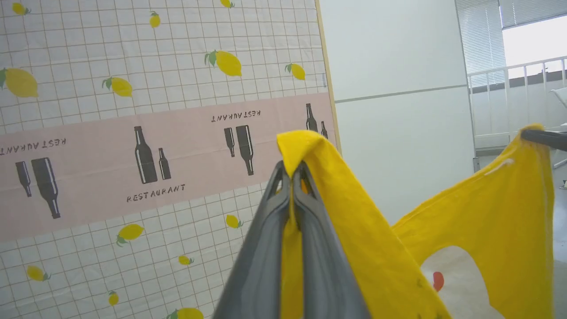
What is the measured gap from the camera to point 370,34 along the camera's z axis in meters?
1.073

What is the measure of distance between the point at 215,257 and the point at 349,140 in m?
0.782

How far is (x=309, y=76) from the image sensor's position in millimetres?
828

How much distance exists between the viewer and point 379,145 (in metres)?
1.118

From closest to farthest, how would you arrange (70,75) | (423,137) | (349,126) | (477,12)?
(70,75)
(349,126)
(423,137)
(477,12)

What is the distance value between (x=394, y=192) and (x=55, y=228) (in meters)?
1.417

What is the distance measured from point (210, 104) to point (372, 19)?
93.0cm

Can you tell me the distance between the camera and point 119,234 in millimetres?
680

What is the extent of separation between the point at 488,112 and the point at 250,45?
3.639 m

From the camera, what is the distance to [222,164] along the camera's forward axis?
29.67 inches

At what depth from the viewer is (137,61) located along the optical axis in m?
0.655

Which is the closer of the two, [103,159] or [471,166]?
[103,159]

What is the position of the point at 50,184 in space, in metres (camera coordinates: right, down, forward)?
(-0.682, 0.095, 0.601)

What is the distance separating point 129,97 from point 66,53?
20.2 cm

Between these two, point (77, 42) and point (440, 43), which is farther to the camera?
point (440, 43)

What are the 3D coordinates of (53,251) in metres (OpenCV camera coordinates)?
(-0.721, 0.316, 0.634)

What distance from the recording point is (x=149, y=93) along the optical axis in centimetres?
67.3

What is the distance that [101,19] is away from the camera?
2.020ft

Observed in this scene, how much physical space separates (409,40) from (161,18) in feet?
3.746

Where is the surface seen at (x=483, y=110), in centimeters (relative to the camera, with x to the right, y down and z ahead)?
(281.1, -57.3, 291.1)

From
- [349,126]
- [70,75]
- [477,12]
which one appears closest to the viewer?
[70,75]

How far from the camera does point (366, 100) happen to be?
3.550ft

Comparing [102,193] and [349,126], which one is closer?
[102,193]
